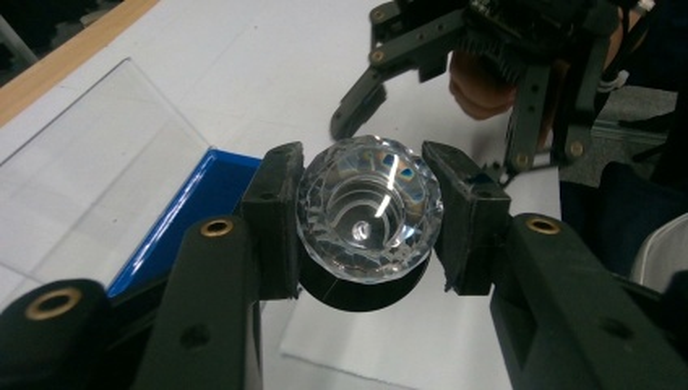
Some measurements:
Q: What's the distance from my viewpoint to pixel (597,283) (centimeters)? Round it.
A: Roughly 6 cm from the viewpoint.
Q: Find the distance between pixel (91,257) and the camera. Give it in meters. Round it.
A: Its depth is about 0.25 m.
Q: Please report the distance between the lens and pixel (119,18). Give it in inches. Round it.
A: I'd estimate 19 in.
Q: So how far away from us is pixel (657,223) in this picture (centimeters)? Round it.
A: 29 cm, roughly.
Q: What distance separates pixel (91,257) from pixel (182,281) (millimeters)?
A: It's about 240 mm.
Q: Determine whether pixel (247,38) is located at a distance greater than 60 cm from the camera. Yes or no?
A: no
